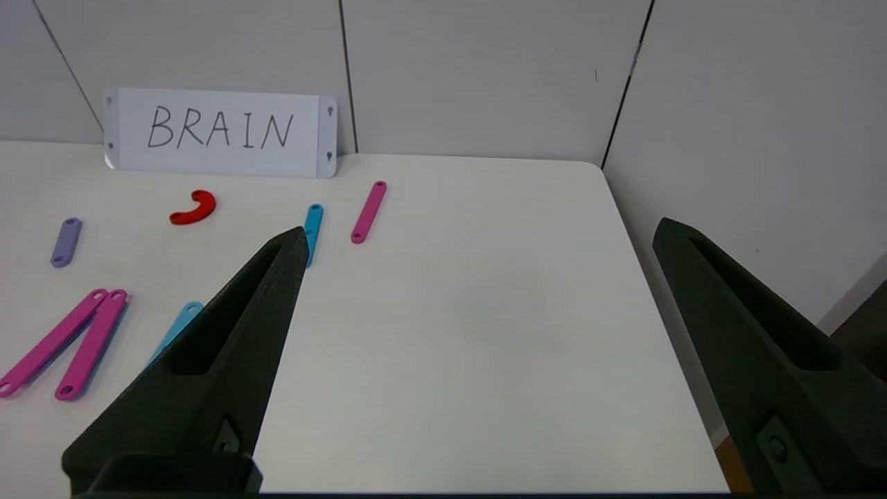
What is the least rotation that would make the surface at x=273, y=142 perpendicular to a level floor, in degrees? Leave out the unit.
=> 35
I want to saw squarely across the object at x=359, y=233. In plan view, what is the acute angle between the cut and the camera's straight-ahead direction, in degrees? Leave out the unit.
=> 80
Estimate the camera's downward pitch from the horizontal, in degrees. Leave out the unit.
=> 44
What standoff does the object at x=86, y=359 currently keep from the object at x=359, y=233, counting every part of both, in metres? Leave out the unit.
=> 0.250
